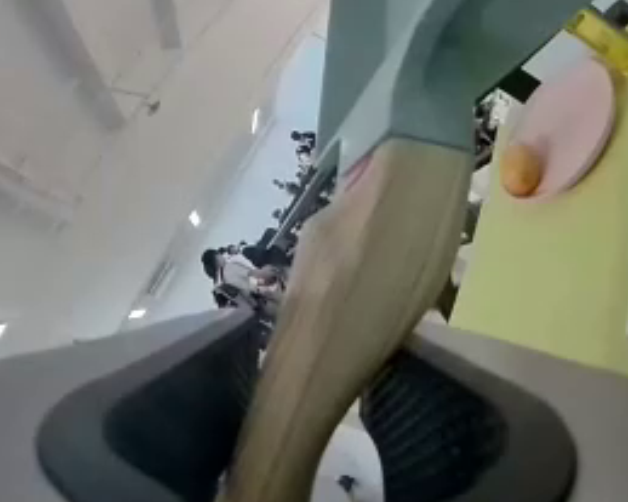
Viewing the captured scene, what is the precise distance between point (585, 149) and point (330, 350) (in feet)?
1.716

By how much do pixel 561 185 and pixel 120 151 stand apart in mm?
4707

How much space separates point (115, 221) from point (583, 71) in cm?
463.1

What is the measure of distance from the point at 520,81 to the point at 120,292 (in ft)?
14.815

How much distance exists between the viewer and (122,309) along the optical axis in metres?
4.176

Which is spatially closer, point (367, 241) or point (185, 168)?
point (367, 241)

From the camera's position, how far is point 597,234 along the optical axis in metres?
0.383

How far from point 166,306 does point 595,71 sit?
223.17 inches

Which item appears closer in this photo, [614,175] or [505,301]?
[614,175]

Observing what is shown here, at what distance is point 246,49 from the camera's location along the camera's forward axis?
4.537 metres

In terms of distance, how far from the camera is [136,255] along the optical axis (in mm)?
4211

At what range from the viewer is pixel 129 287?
419.9cm

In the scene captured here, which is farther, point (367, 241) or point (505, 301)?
point (505, 301)

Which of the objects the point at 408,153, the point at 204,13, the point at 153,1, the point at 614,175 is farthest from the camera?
the point at 204,13

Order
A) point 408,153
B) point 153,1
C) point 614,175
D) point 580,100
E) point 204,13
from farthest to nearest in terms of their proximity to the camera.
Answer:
point 204,13, point 153,1, point 580,100, point 614,175, point 408,153

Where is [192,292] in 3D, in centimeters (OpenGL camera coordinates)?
(-176.6, -65.5, -542.1)

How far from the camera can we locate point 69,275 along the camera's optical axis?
13.072 ft

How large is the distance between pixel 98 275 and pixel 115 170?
1.268 meters

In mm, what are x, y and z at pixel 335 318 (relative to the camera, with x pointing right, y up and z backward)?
(4, -14, -78)

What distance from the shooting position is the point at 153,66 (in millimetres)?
4148

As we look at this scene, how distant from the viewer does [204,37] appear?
436.7 centimetres

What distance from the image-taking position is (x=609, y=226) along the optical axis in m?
0.367

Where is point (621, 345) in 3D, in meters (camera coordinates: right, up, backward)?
(0.293, -0.112, -0.308)
